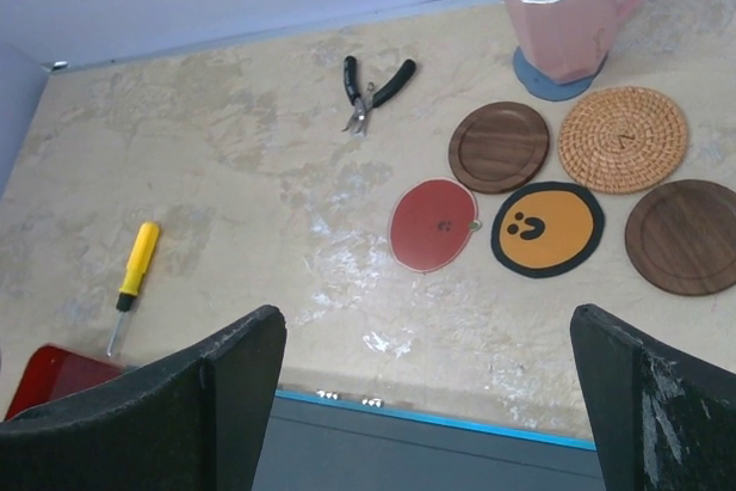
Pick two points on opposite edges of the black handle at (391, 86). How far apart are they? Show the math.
Physical size ≈ 5.9 cm
Endpoints: (374, 106), (414, 62)
Apparent size = sqrt((414 - 374)^2 + (106 - 62)^2) = 59 px
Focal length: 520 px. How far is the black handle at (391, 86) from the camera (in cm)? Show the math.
Depth = focal length * physical size / apparent size = 520 * 5.9 / 59 = 52.0 cm
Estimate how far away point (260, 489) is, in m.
0.394
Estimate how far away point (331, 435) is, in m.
0.387
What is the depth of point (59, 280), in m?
0.615
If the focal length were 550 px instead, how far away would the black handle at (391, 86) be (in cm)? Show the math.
Depth = focal length * physical size / apparent size = 550 * 5.9 / 59 = 55.0 cm
